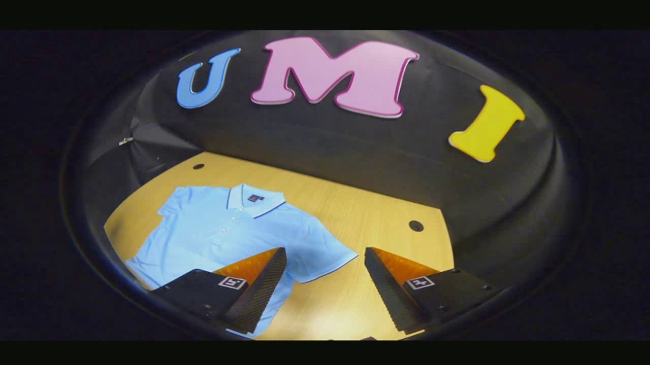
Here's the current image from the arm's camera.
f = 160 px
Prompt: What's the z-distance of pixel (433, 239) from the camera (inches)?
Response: 15.4 in

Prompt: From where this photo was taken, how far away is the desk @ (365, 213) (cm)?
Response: 44.1 cm

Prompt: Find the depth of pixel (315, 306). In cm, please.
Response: 20.1 cm

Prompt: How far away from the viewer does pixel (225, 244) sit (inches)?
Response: 10.0 in

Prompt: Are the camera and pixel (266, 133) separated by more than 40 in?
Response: no

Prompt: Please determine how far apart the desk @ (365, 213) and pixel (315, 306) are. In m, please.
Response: 0.325 m

